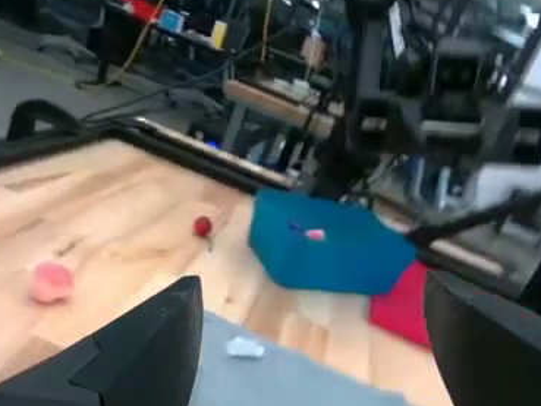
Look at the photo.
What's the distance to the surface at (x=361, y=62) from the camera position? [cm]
73.2
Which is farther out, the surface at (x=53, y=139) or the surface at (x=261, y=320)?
surface at (x=53, y=139)
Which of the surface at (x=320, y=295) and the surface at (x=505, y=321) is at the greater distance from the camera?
surface at (x=320, y=295)
